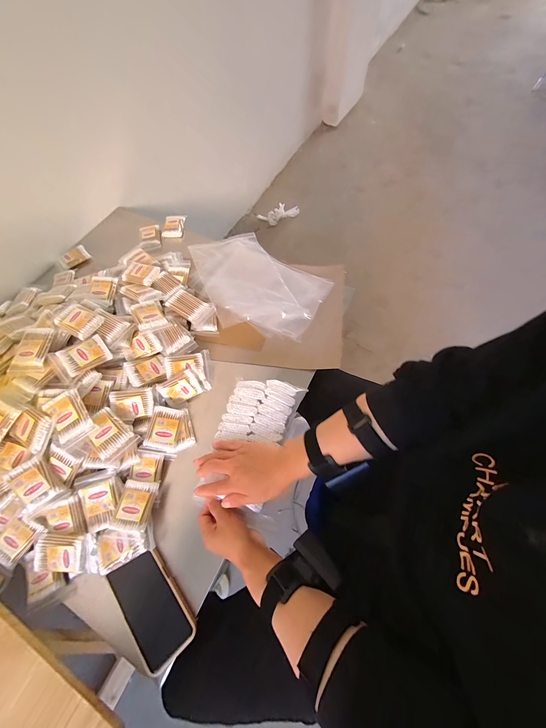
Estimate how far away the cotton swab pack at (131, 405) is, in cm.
48.4
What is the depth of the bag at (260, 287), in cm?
63.1
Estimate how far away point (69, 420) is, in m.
0.420
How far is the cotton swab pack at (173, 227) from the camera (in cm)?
76.9
